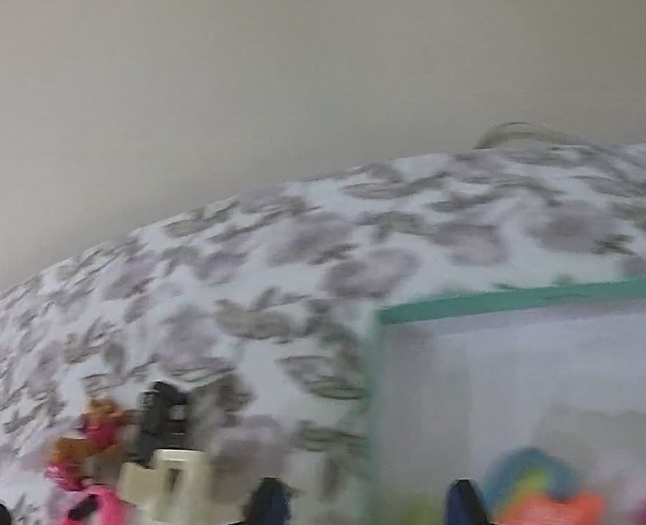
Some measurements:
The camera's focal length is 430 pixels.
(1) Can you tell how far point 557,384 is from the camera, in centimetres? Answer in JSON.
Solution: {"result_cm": 20.6}
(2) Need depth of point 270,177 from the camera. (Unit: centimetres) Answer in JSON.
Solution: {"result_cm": 49.3}
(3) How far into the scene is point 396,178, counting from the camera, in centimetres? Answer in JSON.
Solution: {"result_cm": 40.0}
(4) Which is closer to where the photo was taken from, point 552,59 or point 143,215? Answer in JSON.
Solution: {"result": "point 552,59"}
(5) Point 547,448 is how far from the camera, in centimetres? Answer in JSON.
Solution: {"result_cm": 18.3}
